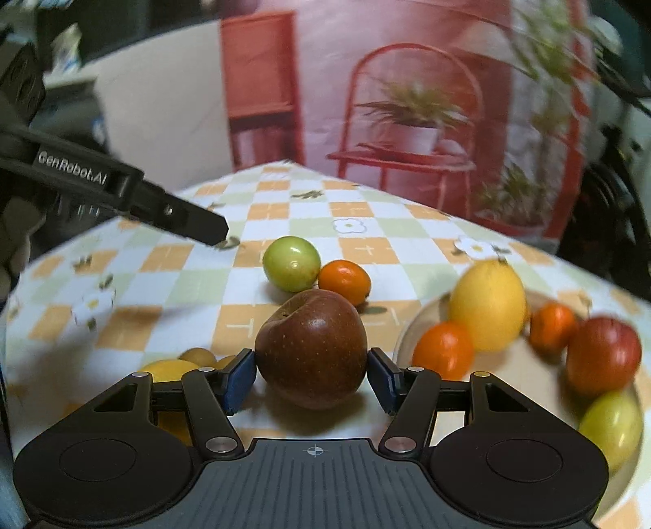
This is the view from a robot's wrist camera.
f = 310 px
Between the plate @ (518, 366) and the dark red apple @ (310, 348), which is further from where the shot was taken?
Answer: The plate is more distant.
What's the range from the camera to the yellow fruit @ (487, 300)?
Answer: Roughly 16.2 centimetres from the viewpoint.
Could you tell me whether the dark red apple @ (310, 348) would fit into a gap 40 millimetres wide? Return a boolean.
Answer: false
